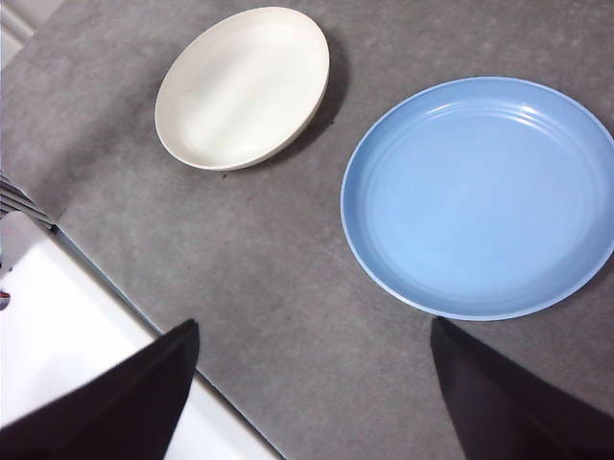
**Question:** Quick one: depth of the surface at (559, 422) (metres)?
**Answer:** 0.07 metres

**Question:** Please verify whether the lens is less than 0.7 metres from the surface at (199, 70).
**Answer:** Yes

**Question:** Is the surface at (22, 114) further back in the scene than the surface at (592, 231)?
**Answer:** Yes

